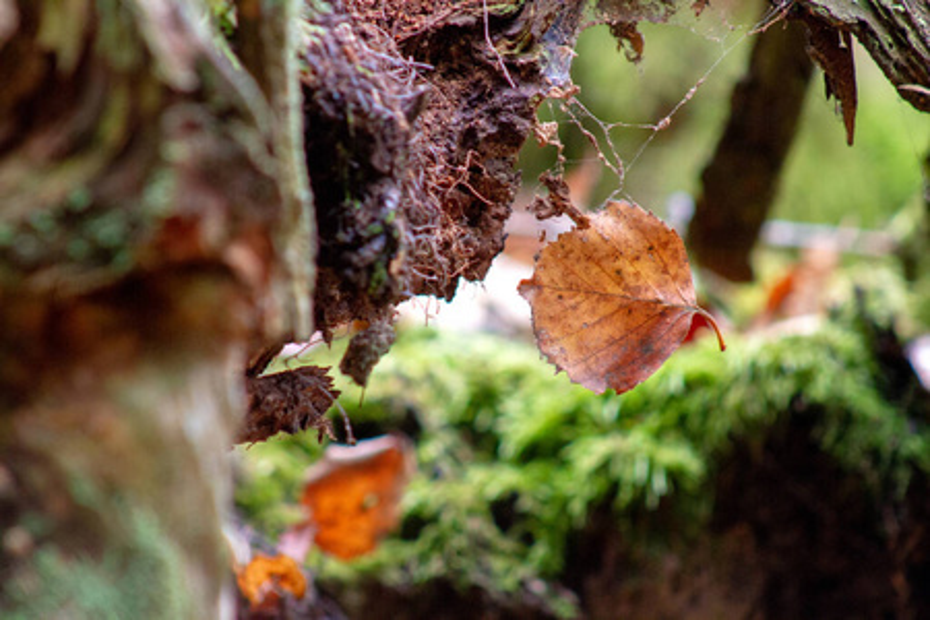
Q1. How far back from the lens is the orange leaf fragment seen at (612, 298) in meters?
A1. From the look of it, the orange leaf fragment seen at (612, 298) is 0.284 metres from the camera.

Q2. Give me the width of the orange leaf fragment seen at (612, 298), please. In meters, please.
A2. The orange leaf fragment seen at (612, 298) is roughly 0.042 metres across.

